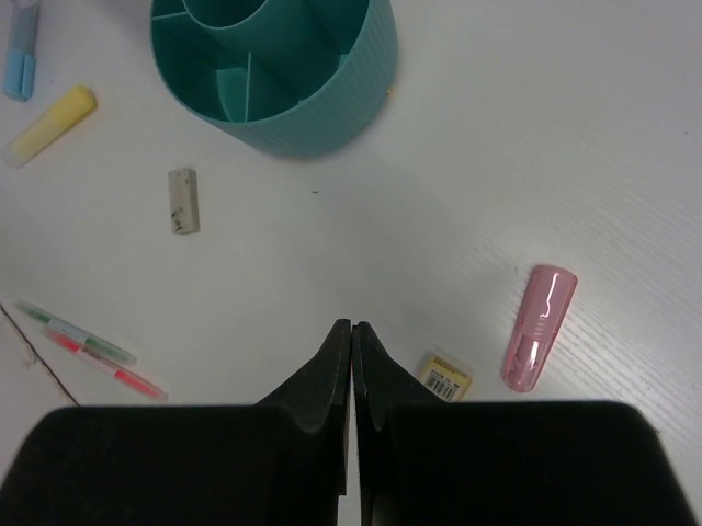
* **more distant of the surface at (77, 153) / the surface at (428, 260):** the surface at (77, 153)
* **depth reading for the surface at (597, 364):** 274 mm
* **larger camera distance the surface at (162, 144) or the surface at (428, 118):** the surface at (162, 144)
